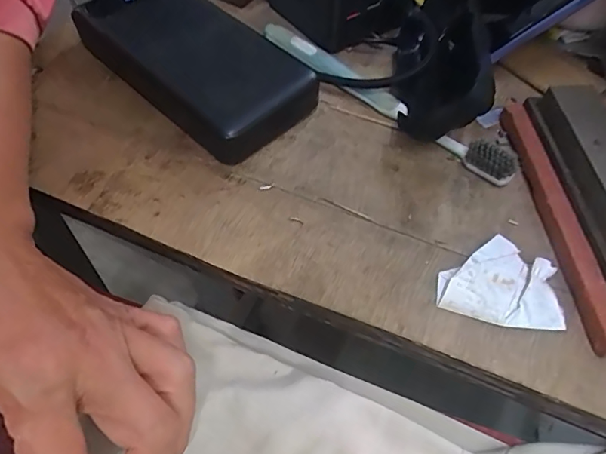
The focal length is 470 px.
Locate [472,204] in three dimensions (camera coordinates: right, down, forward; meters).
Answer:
(0.088, -0.012, 0.248)

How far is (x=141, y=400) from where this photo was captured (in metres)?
0.173

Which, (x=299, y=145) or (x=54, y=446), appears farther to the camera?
(x=299, y=145)

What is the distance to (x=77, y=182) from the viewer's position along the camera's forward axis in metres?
0.248

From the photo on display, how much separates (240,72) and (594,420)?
0.242 m

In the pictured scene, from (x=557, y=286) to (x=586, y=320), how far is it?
0.019m

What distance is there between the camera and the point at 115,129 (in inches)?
10.64

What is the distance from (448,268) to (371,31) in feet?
0.575

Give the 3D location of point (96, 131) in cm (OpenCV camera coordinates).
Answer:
(-11.7, -5.4, 26.8)

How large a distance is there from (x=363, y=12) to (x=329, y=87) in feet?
0.194

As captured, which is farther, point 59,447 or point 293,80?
point 293,80

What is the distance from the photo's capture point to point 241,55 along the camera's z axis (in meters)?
0.278

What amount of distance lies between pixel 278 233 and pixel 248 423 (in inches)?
3.45

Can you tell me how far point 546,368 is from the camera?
200 millimetres

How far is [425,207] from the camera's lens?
0.807 feet

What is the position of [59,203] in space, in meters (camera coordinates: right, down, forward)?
(-0.125, -0.012, 0.244)

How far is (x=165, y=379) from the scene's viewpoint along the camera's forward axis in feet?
0.606

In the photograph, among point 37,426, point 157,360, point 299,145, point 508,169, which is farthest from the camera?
point 299,145

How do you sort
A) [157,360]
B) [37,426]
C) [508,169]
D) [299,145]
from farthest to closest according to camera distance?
[299,145]
[508,169]
[157,360]
[37,426]

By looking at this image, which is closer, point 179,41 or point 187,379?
point 187,379

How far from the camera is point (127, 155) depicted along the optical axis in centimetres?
25.7

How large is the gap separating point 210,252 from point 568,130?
187 mm

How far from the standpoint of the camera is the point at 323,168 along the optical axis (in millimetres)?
255
